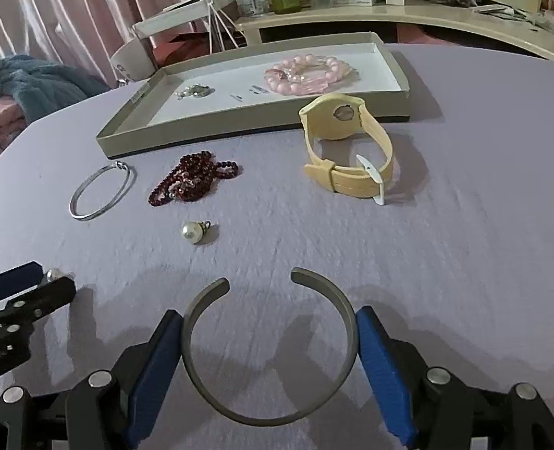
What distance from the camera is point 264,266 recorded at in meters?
0.17

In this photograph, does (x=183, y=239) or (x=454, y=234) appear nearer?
(x=454, y=234)

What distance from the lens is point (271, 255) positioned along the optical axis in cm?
17.5

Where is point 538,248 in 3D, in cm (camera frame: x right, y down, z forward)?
(14.9, 1.2, 13.7)

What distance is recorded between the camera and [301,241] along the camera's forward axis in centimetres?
17.7

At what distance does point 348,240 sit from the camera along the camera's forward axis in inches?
6.71

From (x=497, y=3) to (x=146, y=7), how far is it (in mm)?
1115

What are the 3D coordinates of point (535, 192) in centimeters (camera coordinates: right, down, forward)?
(17.3, -2.3, 16.3)

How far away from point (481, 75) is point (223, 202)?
0.32 m

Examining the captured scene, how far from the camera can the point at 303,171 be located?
21.8 centimetres

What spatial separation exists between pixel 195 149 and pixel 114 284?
0.14 metres

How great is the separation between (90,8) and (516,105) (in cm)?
128.6

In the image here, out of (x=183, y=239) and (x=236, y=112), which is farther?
(x=236, y=112)

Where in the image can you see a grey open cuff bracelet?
(270, 417)

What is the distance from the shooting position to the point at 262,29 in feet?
2.17

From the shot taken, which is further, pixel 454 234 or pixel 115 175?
pixel 115 175

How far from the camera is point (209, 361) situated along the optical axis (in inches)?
5.48

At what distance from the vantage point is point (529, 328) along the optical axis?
0.11m
